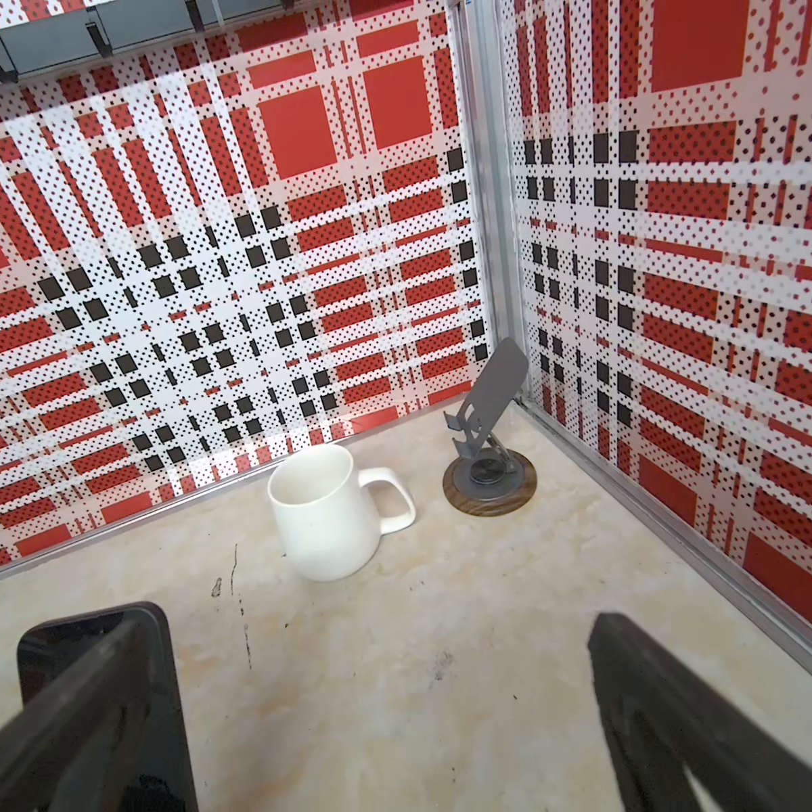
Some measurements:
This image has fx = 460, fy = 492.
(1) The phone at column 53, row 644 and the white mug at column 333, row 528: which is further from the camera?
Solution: the white mug
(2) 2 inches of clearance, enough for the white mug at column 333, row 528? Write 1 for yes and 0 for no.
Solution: 0
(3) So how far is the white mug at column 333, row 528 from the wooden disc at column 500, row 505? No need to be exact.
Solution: 6 inches
